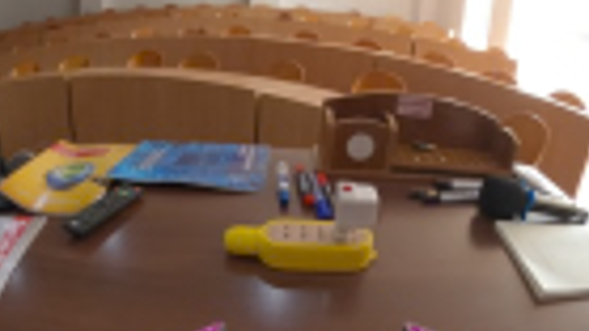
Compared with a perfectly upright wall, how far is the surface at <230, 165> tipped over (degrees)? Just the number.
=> 88
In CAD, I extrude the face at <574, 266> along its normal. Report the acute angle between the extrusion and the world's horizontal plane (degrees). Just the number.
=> 88
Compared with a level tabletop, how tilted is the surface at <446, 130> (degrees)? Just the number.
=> 88
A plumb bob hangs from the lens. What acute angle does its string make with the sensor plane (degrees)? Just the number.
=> 24
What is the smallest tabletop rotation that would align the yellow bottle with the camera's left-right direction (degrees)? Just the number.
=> 0
